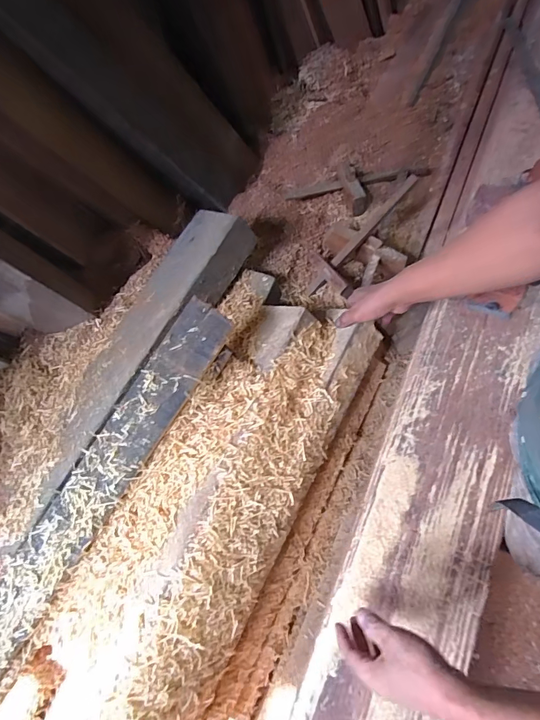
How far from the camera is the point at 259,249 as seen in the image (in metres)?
0.91

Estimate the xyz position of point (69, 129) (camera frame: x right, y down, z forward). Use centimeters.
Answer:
(-37.7, -43.2, 75.0)

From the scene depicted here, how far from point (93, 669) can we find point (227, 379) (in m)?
0.48

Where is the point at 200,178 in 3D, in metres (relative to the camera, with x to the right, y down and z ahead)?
(-0.186, -0.487, 1.073)

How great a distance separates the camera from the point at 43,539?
67.0cm

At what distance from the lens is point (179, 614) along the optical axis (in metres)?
0.58

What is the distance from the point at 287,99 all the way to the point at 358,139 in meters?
0.34

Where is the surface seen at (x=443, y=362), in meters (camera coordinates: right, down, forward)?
(0.298, 0.004, 0.684)

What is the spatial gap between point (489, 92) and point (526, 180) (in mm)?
566

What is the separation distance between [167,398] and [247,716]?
61.3 centimetres

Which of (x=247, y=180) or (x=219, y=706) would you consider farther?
(x=247, y=180)

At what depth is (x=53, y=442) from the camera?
2.521ft

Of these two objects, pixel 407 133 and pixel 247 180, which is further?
pixel 247 180

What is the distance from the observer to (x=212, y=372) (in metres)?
0.69

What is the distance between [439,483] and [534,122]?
749mm

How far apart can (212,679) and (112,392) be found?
495mm

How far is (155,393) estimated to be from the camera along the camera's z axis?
2.234 ft

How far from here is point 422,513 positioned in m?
0.61

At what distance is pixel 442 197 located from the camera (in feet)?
3.31

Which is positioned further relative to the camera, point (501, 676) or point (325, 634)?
point (501, 676)

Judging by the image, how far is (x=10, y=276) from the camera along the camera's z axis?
27.76 inches

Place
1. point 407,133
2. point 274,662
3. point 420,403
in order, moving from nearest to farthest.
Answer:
point 420,403, point 274,662, point 407,133

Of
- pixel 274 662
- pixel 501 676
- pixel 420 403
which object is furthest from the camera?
pixel 501 676
